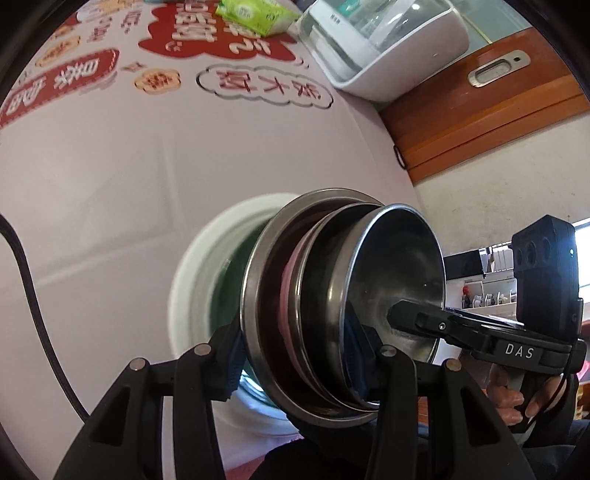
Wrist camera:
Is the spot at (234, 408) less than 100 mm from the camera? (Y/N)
N

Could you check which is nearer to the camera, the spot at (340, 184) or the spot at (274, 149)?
the spot at (274, 149)

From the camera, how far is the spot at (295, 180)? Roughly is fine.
around 231 mm

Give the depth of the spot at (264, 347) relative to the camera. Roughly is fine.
around 88 mm

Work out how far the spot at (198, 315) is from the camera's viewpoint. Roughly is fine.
around 139 mm

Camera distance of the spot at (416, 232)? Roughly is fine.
around 122 mm

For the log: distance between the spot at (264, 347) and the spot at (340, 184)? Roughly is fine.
around 226 mm

